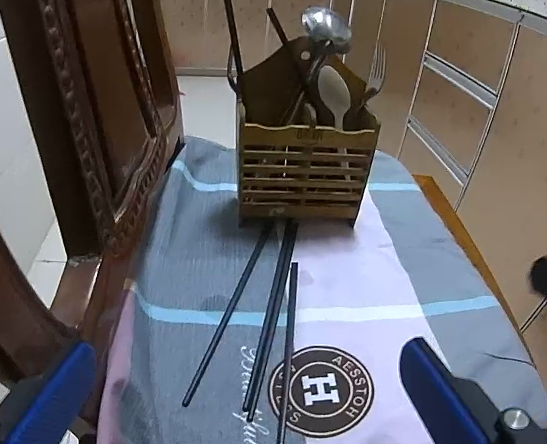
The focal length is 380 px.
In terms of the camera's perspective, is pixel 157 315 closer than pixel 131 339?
No

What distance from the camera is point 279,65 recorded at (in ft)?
1.196

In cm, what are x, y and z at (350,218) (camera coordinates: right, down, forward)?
(9.1, -0.5, 43.3)

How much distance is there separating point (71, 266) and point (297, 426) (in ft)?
0.635

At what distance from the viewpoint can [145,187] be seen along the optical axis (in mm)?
324

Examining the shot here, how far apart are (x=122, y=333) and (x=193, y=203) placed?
0.728 feet

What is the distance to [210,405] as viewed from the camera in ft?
0.817

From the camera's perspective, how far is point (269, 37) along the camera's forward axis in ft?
6.835

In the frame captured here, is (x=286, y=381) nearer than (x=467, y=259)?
Yes

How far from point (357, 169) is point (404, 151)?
95.7 cm

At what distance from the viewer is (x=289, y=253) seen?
15.29 inches

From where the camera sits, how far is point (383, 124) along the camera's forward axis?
4.622 ft

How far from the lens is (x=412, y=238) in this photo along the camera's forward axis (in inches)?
16.47

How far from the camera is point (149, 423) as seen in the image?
21.4cm

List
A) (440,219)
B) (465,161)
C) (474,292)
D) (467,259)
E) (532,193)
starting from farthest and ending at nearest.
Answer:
(465,161) > (532,193) > (440,219) > (467,259) > (474,292)

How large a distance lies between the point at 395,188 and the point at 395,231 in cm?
8.9

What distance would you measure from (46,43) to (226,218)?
28.9cm

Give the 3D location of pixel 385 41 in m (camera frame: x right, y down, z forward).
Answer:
(0.458, -0.723, 1.335)

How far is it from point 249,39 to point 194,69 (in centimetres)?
38.8

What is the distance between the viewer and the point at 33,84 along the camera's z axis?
0.565 ft

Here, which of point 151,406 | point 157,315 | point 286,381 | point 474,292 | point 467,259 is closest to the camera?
point 151,406

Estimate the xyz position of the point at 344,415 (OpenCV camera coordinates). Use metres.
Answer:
(0.055, 0.142, 0.247)
